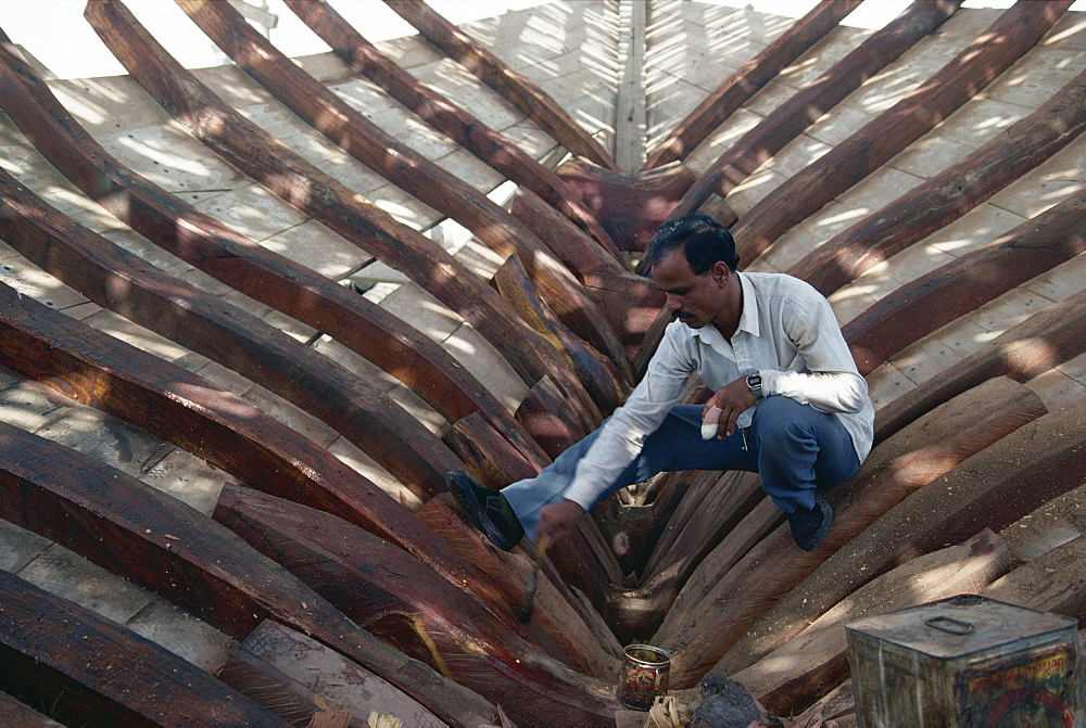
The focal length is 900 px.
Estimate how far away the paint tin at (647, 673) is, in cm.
256.8
